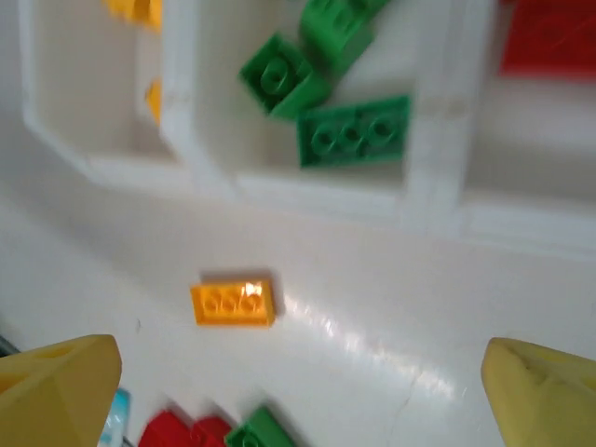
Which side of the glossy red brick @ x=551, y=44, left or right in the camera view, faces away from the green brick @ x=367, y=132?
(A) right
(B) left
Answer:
(A)
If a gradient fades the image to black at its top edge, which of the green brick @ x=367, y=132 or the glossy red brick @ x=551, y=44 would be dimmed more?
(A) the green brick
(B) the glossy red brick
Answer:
(B)
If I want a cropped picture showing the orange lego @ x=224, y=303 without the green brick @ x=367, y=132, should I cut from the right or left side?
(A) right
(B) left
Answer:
(A)
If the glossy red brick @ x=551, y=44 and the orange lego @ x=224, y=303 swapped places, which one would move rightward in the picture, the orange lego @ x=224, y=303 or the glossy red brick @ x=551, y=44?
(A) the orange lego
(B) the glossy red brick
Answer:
(A)
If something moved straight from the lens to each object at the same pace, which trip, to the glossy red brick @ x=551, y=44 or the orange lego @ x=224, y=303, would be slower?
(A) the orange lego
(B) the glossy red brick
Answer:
(A)
